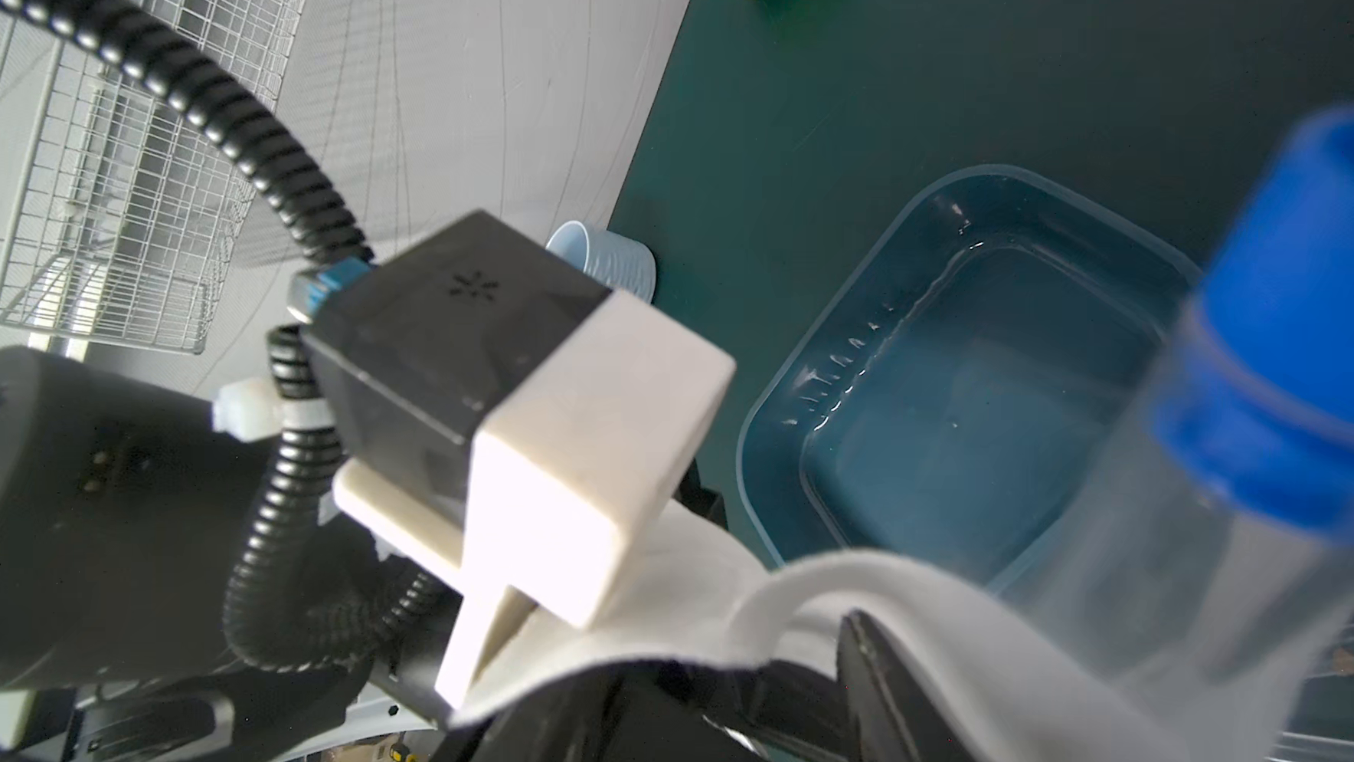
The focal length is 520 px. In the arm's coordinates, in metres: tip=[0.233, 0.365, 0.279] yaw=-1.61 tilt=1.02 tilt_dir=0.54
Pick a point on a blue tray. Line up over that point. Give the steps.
Blue tray: at (927, 425)
Spot straight below the gripper: (1031, 584)
Error right in the image ≈ -0.043 m
Error up in the image ≈ 0.087 m
Image right, in the arm's axes = (cos(yaw), sin(yaw)) = (cos(-1.61), sin(-1.61)) = (-0.039, -0.999)
Image up, in the arm's axes = (-sin(yaw), cos(yaw)) = (0.999, -0.039)
Move = error right × image right + error up × image up = -0.043 × (-0.039, -0.999) + 0.087 × (0.999, -0.039) = (0.089, 0.040) m
New position = tip + move = (0.233, 0.365) + (0.089, 0.040) = (0.322, 0.405) m
Distance to move = √(0.089² + 0.040²) = 0.098 m
Lined up already (within 0.02 m)? 0.098 ≥ 0.02, so no
